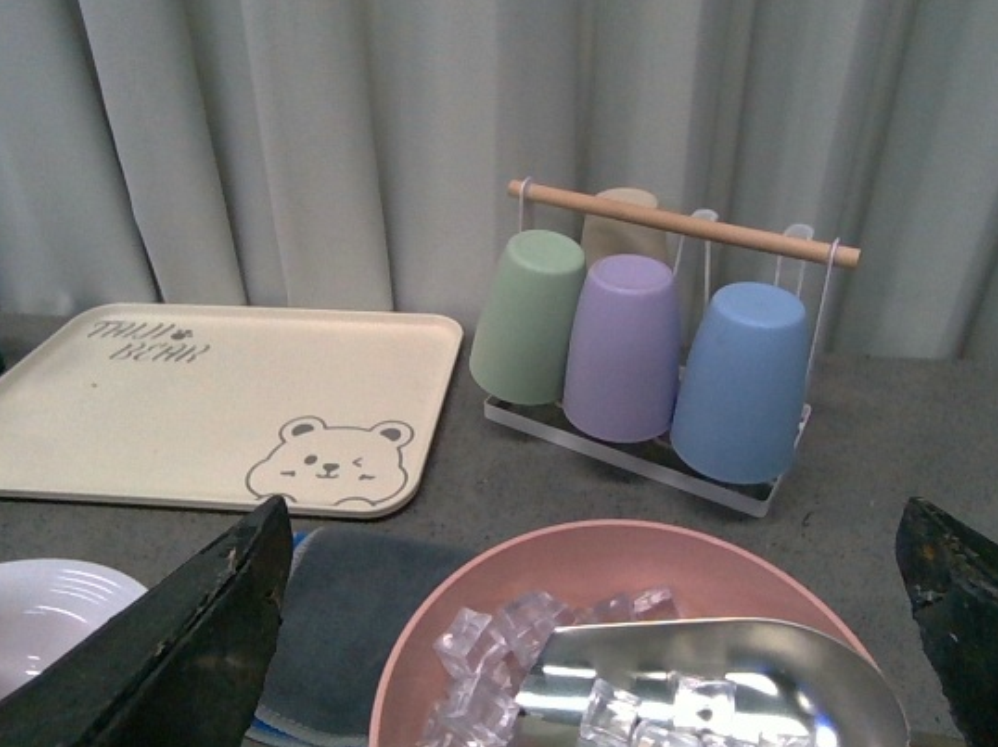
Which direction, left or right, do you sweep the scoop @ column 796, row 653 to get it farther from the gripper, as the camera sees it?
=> right
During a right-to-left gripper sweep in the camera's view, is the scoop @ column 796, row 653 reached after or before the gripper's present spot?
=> before
